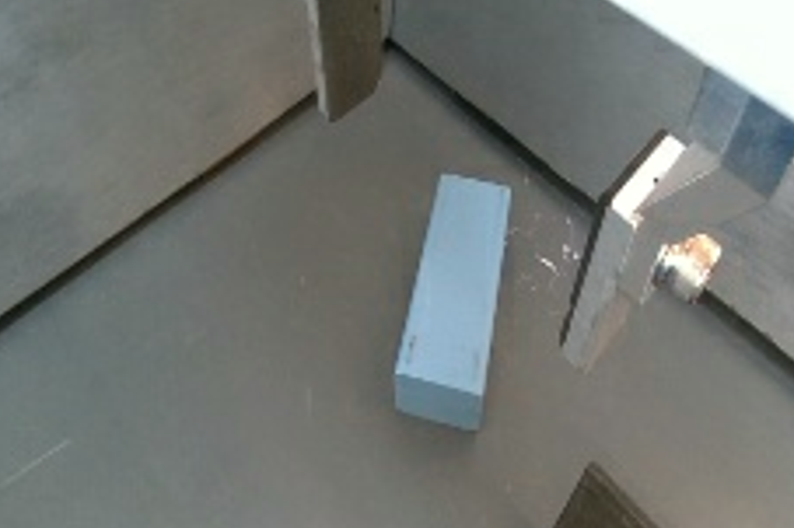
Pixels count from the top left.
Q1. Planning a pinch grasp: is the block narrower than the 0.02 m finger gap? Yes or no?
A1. no

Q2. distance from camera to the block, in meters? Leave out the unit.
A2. 0.261

